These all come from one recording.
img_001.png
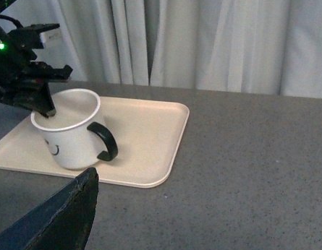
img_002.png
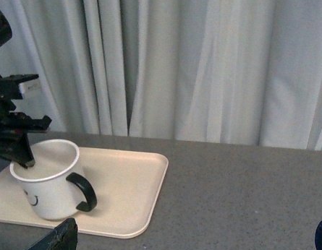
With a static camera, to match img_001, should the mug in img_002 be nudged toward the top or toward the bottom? toward the top
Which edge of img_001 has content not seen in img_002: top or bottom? bottom
